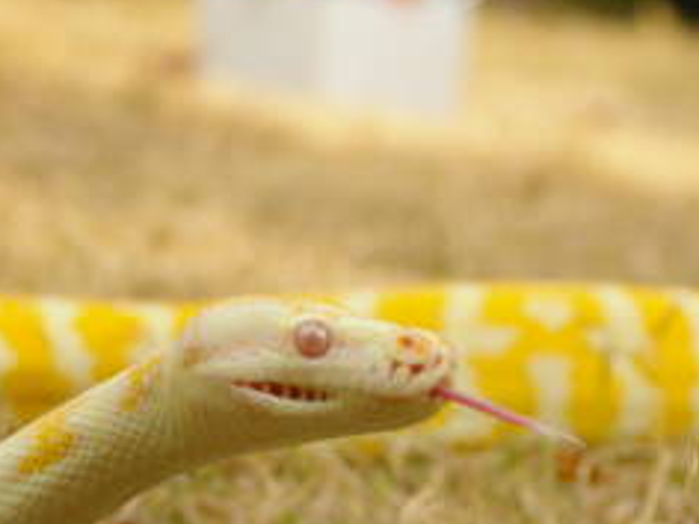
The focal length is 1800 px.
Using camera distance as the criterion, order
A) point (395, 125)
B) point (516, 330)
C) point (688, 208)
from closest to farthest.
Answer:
point (516, 330) → point (688, 208) → point (395, 125)

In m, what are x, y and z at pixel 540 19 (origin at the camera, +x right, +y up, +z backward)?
(0.72, 0.92, -6.92)

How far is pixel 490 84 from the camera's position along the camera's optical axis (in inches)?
206

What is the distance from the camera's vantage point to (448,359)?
113 centimetres

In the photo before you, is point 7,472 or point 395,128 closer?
point 7,472

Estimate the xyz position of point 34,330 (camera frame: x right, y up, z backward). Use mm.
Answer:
(-366, -79, -2069)

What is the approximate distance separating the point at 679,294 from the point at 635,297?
0.08 meters

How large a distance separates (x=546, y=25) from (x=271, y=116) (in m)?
2.69

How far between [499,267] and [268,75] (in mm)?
1856

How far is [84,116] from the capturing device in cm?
396

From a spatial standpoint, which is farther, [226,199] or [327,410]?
[226,199]

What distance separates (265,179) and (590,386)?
4.65ft

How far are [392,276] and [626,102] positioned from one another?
238 centimetres

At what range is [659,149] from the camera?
4.41m

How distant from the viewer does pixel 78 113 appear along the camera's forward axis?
3.99 meters

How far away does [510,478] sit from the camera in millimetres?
2051

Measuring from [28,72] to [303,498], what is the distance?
8.66 ft

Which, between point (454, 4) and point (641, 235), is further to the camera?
point (454, 4)

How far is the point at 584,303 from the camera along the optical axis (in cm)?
226

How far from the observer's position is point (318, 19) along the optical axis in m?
4.53

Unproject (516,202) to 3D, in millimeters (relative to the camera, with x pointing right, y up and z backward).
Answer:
(332, 117, -3604)

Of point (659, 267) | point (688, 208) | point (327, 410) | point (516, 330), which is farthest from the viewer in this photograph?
point (688, 208)

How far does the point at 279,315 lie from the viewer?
1.12 meters
